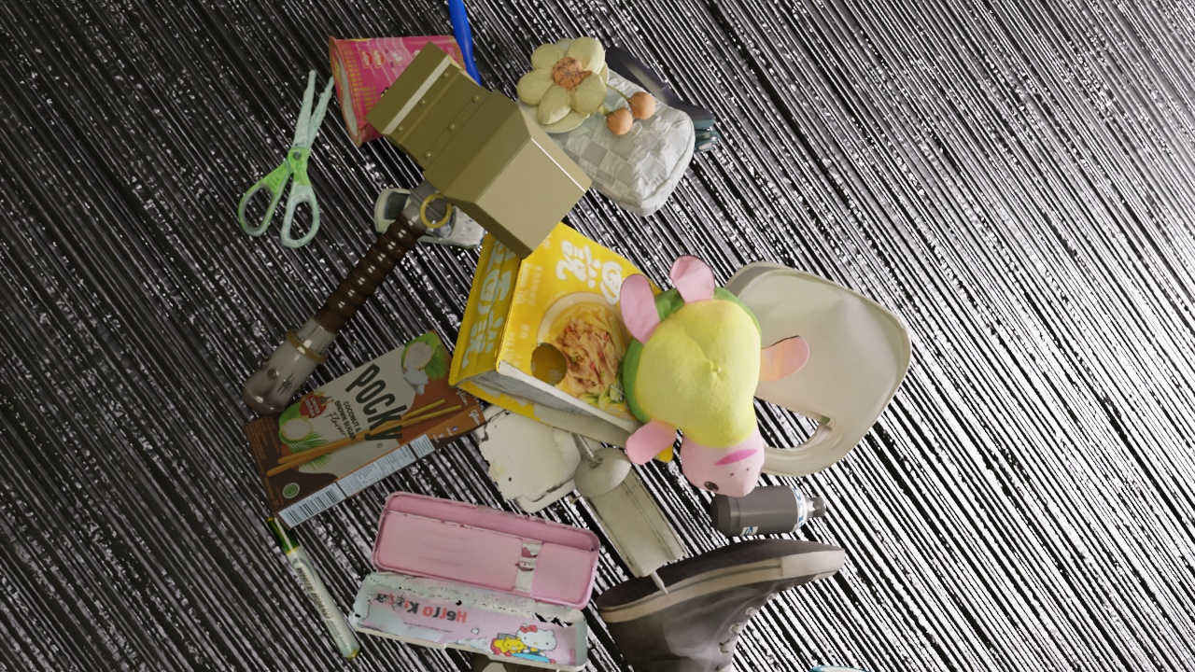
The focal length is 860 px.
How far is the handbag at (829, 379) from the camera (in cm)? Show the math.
Endpoints: (783, 265), (783, 476)
Physical span ~ 20.6 cm
Apparent span = 476 - 265 = 211 px
Depth = focal length * physical span / apparent span = 860 * 20.6 / 211 = 84.0 cm
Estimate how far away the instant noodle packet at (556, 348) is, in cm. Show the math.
Endpoints: (562, 223), (563, 430)
Physical span ~ 18.6 cm
Apparent span = sqrt((563 - 562)**2 + (430 - 223)**2) = 207 px
Depth = focal length * physical span / apparent span = 860 * 18.6 / 207 = 77.3 cm
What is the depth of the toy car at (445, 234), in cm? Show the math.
Endpoints: (373, 208), (484, 230)
Physical span ~ 10.6 cm
Apparent span = sqrt((484 - 373)**2 + (230 - 208)**2) = 113 px
Depth = focal length * physical span / apparent span = 860 * 10.6 / 113 = 80.7 cm
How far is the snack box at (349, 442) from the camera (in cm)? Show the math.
Endpoints: (270, 511), (476, 401)
Physical span ~ 20.4 cm
Apparent span = sqrt((476 - 270)**2 + (511 - 401)**2) = 234 px
Depth = focal length * physical span / apparent span = 860 * 20.4 / 234 = 75.0 cm
